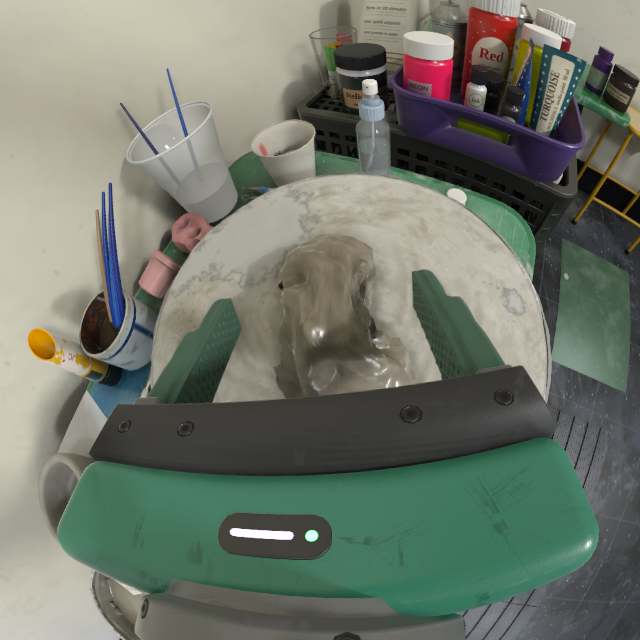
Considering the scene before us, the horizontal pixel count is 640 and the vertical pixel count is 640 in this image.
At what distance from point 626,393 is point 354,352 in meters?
1.16

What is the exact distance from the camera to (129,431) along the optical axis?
65 mm

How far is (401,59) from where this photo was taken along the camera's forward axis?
40.1cm

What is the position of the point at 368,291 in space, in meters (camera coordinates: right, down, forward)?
(0.028, -0.017, 0.178)

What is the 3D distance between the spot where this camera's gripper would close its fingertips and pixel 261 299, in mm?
69

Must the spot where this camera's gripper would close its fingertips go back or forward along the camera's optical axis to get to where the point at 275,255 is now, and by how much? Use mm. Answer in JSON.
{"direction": "forward", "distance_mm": 68}

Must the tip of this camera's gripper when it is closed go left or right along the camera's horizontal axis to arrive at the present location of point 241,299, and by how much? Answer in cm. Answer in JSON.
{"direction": "left", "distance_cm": 5.6}

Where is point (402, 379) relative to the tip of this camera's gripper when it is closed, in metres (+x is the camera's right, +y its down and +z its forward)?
(0.040, 0.039, -0.006)

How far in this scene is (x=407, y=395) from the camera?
0.203ft

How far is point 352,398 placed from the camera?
0.06 metres

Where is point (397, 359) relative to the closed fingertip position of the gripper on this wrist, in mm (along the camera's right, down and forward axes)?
(40, 30, 4)

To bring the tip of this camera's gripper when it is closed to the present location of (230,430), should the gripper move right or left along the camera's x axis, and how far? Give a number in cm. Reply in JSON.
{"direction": "left", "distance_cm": 2.0}

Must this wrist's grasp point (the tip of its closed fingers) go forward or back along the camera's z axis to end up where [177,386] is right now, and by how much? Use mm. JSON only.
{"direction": "back", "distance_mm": 54}

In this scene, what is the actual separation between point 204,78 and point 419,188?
1.076 ft

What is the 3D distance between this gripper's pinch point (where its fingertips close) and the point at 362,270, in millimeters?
31

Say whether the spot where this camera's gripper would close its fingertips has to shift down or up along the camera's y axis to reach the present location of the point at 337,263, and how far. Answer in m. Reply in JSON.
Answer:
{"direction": "up", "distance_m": 0.019}

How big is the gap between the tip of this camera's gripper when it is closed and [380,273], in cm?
6.5

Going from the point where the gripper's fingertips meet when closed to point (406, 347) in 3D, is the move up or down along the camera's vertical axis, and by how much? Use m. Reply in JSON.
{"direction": "down", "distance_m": 0.026}

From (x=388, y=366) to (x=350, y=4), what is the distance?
82.5 centimetres

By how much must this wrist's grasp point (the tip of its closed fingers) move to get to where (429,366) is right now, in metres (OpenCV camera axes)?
(0.064, 0.037, 0.020)
